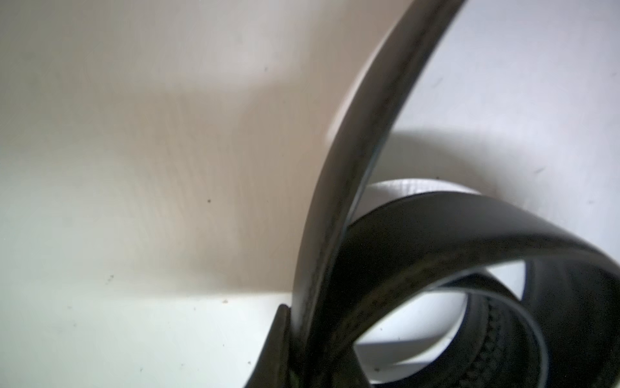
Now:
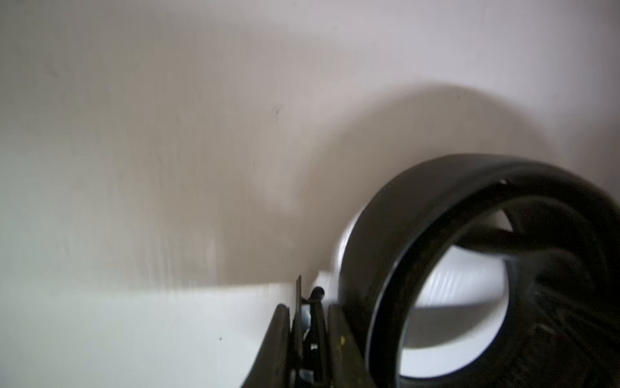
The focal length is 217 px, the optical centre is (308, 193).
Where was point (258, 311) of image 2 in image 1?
[247, 160]
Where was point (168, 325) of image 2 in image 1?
[139, 180]
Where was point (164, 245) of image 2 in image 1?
[98, 50]
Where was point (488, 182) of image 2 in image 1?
moved
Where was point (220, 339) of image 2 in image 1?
[208, 203]
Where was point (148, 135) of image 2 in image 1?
out of view
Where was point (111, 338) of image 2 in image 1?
[82, 198]
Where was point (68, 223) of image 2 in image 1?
out of view
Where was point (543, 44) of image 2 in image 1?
out of view
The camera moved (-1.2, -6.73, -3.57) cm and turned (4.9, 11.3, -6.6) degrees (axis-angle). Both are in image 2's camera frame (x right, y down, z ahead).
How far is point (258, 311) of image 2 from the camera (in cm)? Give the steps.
In image 1: (247, 160)
Lens distortion: small, but non-square pixels can throw off triangulation
Estimated depth ≈ 11.5 cm
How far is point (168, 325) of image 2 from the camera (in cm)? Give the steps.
In image 1: (139, 180)
Lens distortion: small, but non-square pixels can throw off triangulation
Estimated depth ≈ 10.7 cm
